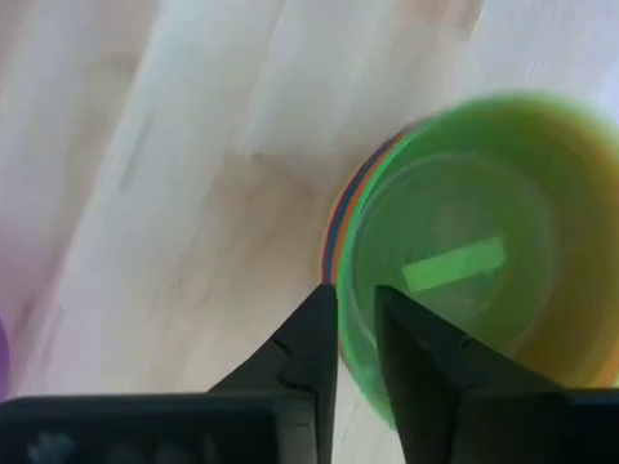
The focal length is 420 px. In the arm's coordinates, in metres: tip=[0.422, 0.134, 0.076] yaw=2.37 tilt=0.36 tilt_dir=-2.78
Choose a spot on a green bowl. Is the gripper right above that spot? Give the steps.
Green bowl: at (457, 193)
Going straight down, the gripper lands at: (324, 267)
Error right in the picture: about 0.049 m
Error up in the picture: about 0.033 m
Picture right, in the arm's axes = (cos(yaw), sin(yaw)) = (cos(2.37), sin(2.37)) = (-0.717, 0.697)
Picture up, in the arm's axes = (-sin(yaw), cos(yaw)) = (-0.697, -0.717)
Move = error right * picture right + error up * picture up = 0.049 * (-0.717, 0.697) + 0.033 * (-0.697, -0.717) = (-0.058, 0.010) m
New position = tip + move = (0.422, 0.134) + (-0.058, 0.010) = (0.364, 0.144) m
Length of the move = sqrt((-0.058)^2 + 0.010^2) = 0.059 m
Lined up (within 0.02 m)? 0.059 >= 0.02, so no
